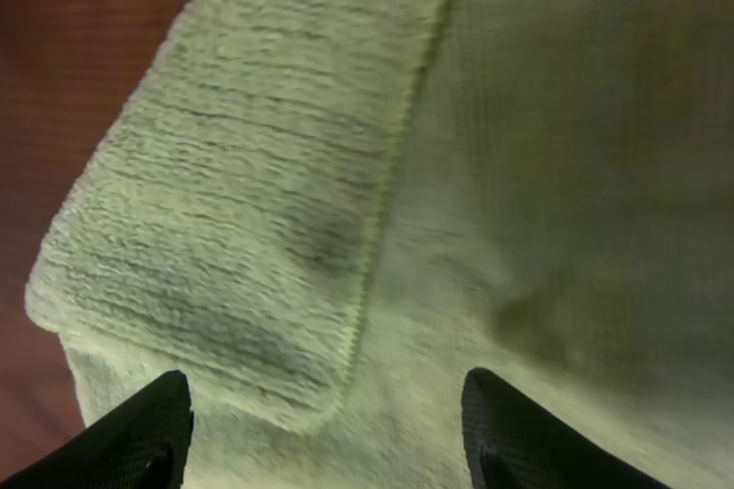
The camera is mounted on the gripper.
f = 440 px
1. What lateral offset do the fingertips have to make up to be aligned with the cloth @ [529, 204]?
[A] left by 46 mm
[B] right by 46 mm
B
2. The cloth @ [529, 204]: does the gripper go up or down in its camera picture to point straight at it?
[A] down
[B] up
B
3. What's the along-axis gap between the gripper tips and the cloth @ [529, 204]?
20 mm
